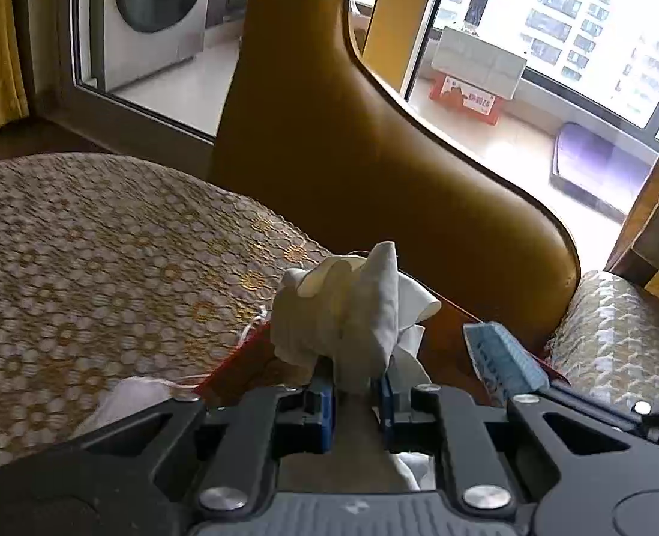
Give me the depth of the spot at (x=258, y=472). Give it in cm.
about 6.3cm
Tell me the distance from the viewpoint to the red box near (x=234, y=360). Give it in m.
about 0.223m
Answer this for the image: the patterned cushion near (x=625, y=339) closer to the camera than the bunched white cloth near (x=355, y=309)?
no
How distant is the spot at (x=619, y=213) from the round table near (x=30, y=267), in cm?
about 197.0cm
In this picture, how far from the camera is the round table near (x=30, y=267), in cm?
about 30.1cm
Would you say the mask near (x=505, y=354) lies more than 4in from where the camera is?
yes
